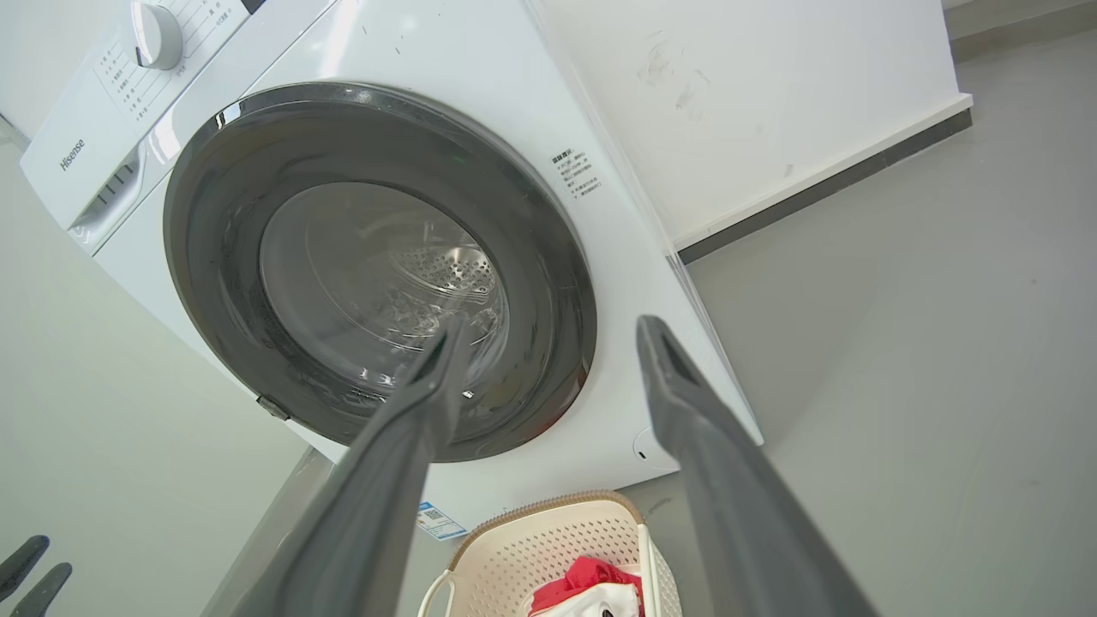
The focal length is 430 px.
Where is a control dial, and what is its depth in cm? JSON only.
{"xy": [150, 26], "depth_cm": 35.9}
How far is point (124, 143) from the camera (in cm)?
42.4
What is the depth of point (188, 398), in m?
1.151
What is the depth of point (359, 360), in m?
0.607
